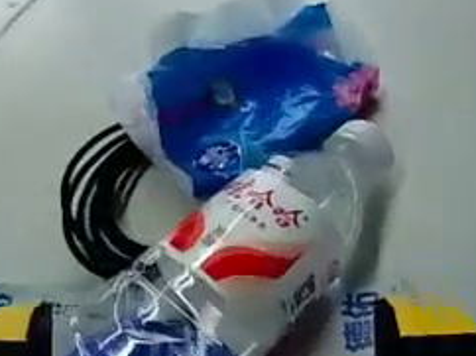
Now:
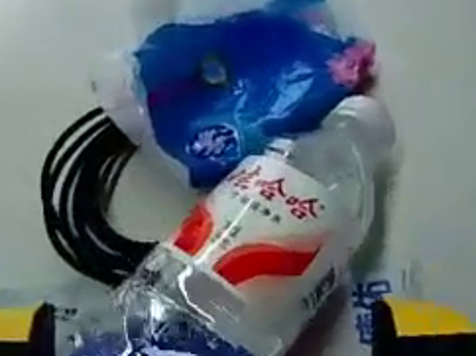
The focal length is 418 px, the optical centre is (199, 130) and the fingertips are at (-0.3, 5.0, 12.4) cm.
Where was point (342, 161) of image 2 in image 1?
[337, 180]
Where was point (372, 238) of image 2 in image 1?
[365, 254]
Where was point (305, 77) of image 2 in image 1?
[310, 99]
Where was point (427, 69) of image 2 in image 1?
[434, 97]
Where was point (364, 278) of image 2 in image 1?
[355, 289]
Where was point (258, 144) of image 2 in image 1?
[258, 160]
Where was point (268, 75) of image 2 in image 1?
[274, 96]
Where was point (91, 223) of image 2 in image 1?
[105, 228]
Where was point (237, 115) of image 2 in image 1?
[242, 132]
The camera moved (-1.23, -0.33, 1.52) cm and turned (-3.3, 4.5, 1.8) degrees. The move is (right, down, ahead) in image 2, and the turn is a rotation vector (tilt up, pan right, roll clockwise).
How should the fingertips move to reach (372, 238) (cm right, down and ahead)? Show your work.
Match in image 1: (365, 254)
Lens distortion: noticeable, but triangulation still works here
Without the rotation = (365, 254) rotated by (3.3, -4.5, -1.8) degrees = (329, 221)
Disparity in x = 329 - 372 = -43 px
Pixels from centre = 329 - 199 = 130 px
Depth = (focal length * move right - pixels from centre * move ahead) / disparity = (418 * (-1.23) - 130 * 1.52) / (-43) = (-514.14 - 197.6) / (-43) = -711.74 / (-43) = 16.6 cm
Right of the camera ≈ 7.5 cm
Down from the camera ≈ 4.7 cm
From the fingertips = (right, down, depth) - fingertips = (7.5, 4.7, 16.6) - (-0.3, 5.0, 12.4) = (7.8, -0.3, 4.2) cm
Would the fingertips close on that exact spot? no
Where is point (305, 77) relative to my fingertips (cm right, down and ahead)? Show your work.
Match in image 1: (310, 99)
Lens distortion: small
Without the rotation = (310, 99) rotated by (3.3, -4.5, -1.8) degrees = (275, 72)
Disparity in x = 275 - 305 = -30 px
Pixels from centre = 275 - 199 = 76 px
Depth = (focal length * move right - pixels from centre * move ahead) / disparity = (418 * (-1.23) - 76 * 1.52) / (-30) = (-514.14 - 115.52) / (-30) = -629.66 / (-30) = 21.0 cm
Right of the camera ≈ 5.5 cm
Down from the camera ≈ -2.8 cm
From the fingertips = (right, down, depth) - fingertips = (5.5, -2.8, 21.0) - (-0.3, 5.0, 12.4) = (5.8, -7.8, 8.6) cm
Would the fingertips close on that exact spot? no
